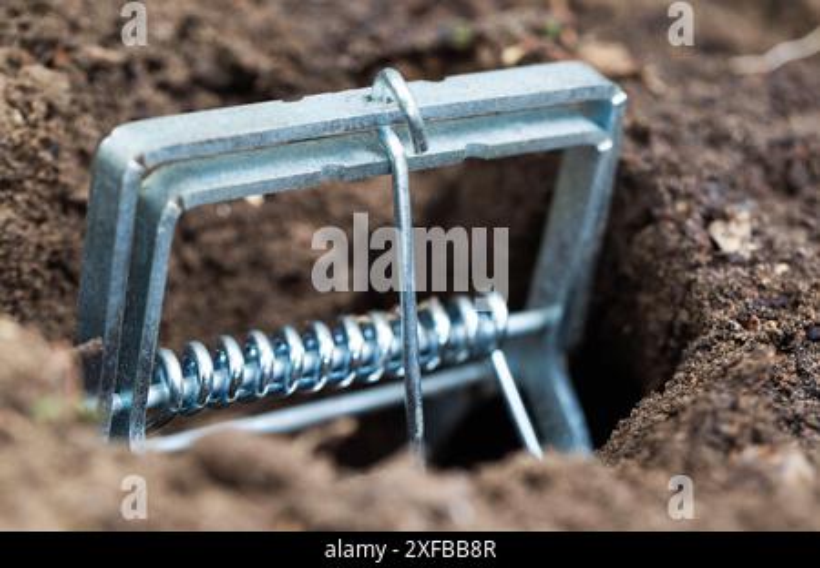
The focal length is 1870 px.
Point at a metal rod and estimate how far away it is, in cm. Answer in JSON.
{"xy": [325, 410], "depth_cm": 34.5}
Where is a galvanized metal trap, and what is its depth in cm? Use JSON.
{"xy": [372, 341], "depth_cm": 30.5}
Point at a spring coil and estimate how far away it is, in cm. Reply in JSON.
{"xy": [323, 355], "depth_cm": 30.1}
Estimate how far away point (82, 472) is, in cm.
23.4
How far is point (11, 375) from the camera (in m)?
0.240
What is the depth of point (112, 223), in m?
0.267
